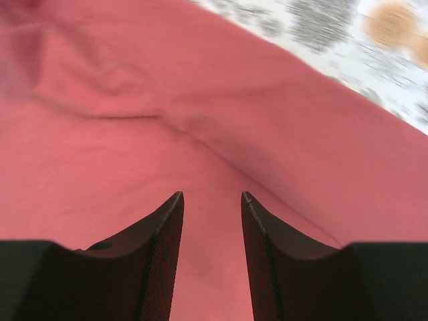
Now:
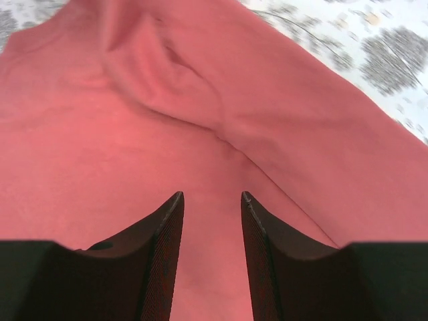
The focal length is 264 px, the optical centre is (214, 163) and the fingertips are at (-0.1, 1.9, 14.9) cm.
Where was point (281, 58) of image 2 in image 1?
[211, 35]
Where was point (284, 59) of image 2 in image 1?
[215, 35]
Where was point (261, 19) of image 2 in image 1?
[187, 0]
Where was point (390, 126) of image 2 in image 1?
[328, 84]
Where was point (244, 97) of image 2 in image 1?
[182, 80]
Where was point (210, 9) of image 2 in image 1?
out of view
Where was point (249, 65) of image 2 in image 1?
[183, 47]
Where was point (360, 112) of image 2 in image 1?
[295, 74]
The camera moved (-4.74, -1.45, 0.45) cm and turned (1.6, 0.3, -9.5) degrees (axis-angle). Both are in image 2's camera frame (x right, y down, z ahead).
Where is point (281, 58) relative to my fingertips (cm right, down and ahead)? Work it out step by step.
Same point in image 1: (211, 35)
Lens distortion: small
Without the rotation = (211, 35) rotated by (-1.6, -0.3, 9.5) degrees = (230, 45)
Disparity in x = 230 − 281 = -51 px
Pixels from centre = 230 − 214 = 16 px
Depth = (focal length × move right − pixels from centre × move ahead) / disparity = (264 × (-4.74) − 16 × 0.45) / (-51) = (-1251.36 − 7.2) / (-51) = -1258.56 / (-51) = 24.7 cm
Right of the camera = (x − centre x) × depth / focal length = (281 − 214) × 24.7 / 264 = 6.3 cm
Down from the camera = (y − centre y) × depth / focal length = (58 − 163) × 24.7 / 264 = -9.8 cm
From the fingertips = (right, down, depth) − fingertips = (6.3, -9.8, 24.7) − (-0.1, 1.9, 14.9) = (6.4, -11.7, 9.8) cm
If I closed now, would that point be between the fingertips? no
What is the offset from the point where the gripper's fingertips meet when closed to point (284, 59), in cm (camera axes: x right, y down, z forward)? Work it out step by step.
Same point in image 1: (215, 35)
Lens distortion: small
Without the rotation = (215, 35) rotated by (-1.6, -0.3, 9.5) degrees = (234, 46)
Disparity in x = 234 − 284 = -50 px
Pixels from centre = 234 − 214 = 20 px
Depth = (focal length × move right − pixels from centre × move ahead) / disparity = (264 × (-4.74) − 20 × 0.45) / (-50) = (-1251.36 − 9) / (-50) = -1260.36 / (-50) = 25.2 cm
Right of the camera ≈ 6.8 cm
Down from the camera ≈ -10.1 cm
From the fingertips = (right, down, depth) − fingertips = (6.8, -10.1, 25.2) − (-0.1, 1.9, 14.9) = (6.9, -12.0, 10.3) cm
If I closed now, would that point be between the fingertips? no
